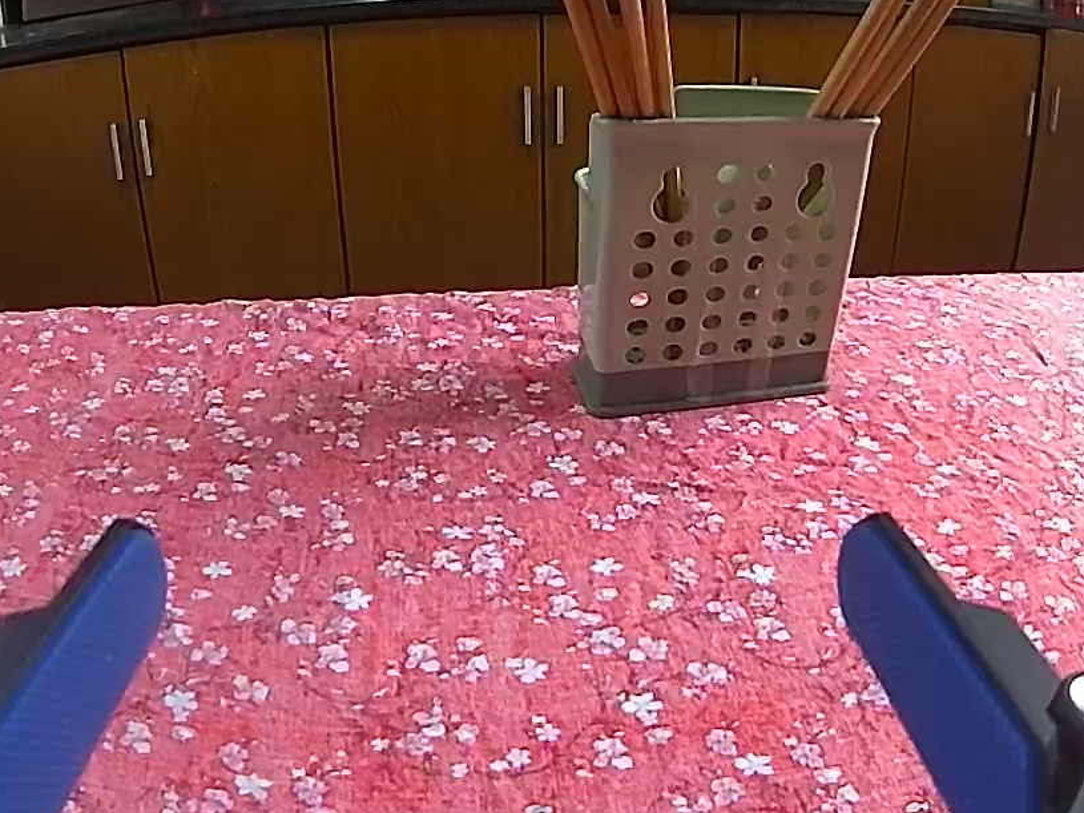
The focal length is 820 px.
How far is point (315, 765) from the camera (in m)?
0.210
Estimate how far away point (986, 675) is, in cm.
6.8
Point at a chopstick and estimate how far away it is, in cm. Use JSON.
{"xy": [889, 0], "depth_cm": 29.1}
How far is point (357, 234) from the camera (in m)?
1.522
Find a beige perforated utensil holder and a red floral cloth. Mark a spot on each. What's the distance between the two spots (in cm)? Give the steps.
Beige perforated utensil holder: pixel (718, 217), depth ≈ 34.9 cm
Red floral cloth: pixel (504, 787), depth ≈ 20.5 cm
Difference across the image ≈ 19.9 cm
Depth difference = 34.9 − 20.5 = 14.4 cm
Straight-line distance = √(difference across the image² + depth difference²) = √(19.9² + 14.4²) = 24.6 cm
